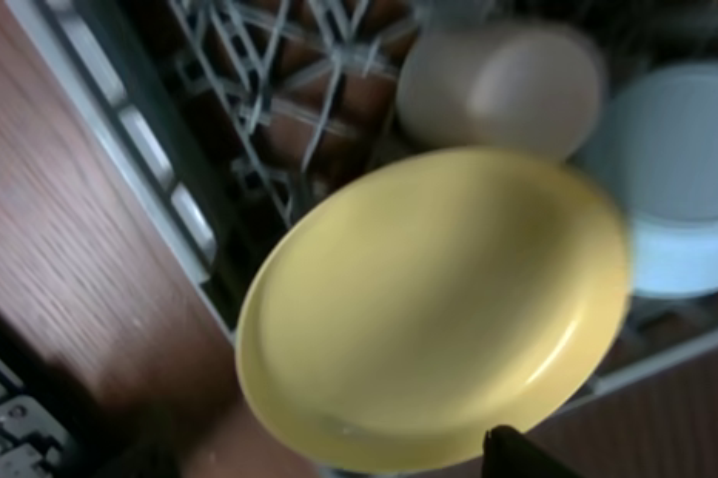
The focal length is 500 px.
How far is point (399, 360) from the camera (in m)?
0.259
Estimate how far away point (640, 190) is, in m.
0.228
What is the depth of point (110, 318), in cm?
34.2
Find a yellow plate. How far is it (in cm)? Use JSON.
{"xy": [436, 301], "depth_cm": 24.4}
